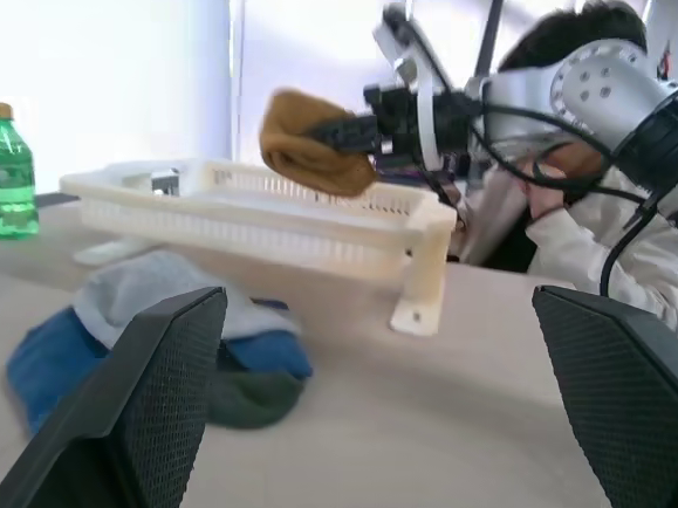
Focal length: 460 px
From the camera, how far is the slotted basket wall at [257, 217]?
around 37.9 cm
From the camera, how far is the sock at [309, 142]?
around 35.5 cm
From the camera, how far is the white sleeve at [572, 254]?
around 76.5 cm
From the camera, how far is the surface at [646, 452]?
around 6.5 cm
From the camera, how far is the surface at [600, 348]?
around 7.7 cm
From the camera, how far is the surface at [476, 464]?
around 26.2 cm
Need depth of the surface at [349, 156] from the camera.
around 35.9 cm
